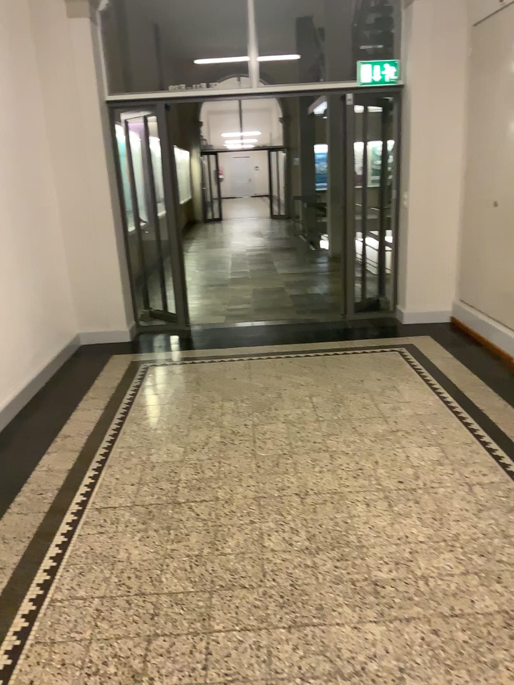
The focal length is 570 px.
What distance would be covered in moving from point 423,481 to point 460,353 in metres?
2.05

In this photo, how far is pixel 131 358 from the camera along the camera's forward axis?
4824 millimetres

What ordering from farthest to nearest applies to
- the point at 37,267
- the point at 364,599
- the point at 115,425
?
the point at 37,267 > the point at 115,425 > the point at 364,599

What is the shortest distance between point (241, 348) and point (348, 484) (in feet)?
7.58

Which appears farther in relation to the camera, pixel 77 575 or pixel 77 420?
pixel 77 420

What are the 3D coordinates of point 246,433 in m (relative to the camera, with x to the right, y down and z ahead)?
(-0.06, 0.58, 3.36)

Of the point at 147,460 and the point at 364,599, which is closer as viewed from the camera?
the point at 364,599

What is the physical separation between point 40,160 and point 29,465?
2668 mm

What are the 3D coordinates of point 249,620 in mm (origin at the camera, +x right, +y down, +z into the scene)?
(-24, 981, 1953)

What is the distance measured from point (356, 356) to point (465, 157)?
2009 mm

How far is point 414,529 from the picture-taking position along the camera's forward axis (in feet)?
7.84

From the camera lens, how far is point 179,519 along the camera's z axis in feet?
8.39

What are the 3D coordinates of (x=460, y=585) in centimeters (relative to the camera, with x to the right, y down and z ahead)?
(74, 91, 207)

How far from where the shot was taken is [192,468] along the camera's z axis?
2996 mm

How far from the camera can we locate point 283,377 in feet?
13.9

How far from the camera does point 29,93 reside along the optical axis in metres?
4.41

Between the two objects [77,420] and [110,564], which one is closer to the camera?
[110,564]

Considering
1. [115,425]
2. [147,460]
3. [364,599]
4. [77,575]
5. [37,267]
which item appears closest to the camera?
[364,599]

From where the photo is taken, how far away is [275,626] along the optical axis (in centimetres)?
193

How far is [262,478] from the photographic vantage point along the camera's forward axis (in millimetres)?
2857

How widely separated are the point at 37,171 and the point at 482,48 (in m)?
3.66

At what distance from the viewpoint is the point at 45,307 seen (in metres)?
4.56

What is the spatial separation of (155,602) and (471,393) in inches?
99.6
